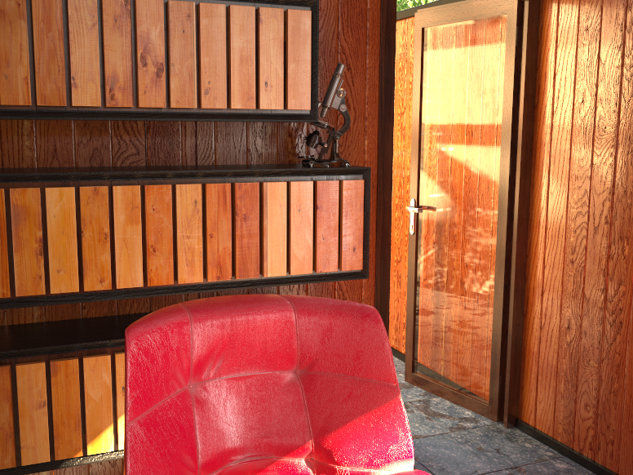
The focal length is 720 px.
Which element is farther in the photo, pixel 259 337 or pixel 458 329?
pixel 458 329

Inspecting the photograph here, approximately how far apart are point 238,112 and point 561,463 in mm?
1919

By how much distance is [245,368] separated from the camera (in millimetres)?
1584

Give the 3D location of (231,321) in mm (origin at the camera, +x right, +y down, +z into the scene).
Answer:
(-183, 181, 1546)

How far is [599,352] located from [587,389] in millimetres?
174

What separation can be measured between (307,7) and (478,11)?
122 centimetres

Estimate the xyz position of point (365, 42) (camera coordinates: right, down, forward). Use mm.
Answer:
(183, -737, 2735)

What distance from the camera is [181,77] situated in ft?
7.10

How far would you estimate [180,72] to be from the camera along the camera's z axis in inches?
85.2

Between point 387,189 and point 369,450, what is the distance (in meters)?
1.48

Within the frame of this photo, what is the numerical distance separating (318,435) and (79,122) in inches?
54.3

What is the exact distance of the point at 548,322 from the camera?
3076 millimetres

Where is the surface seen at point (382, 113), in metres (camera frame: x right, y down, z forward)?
(0.25, -0.48, 2.80)

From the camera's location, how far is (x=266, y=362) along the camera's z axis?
160cm

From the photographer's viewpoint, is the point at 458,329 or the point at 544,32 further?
the point at 458,329

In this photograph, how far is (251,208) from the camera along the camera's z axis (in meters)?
2.31

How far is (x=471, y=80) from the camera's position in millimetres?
3325

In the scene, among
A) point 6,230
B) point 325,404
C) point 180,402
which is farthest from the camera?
point 6,230

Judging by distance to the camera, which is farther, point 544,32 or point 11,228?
point 544,32

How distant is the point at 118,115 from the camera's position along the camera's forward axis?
213 centimetres

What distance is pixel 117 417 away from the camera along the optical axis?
223cm

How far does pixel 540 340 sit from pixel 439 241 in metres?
0.72

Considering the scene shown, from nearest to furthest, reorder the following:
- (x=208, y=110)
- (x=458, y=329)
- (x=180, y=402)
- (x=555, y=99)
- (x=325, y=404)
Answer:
1. (x=180, y=402)
2. (x=325, y=404)
3. (x=208, y=110)
4. (x=555, y=99)
5. (x=458, y=329)
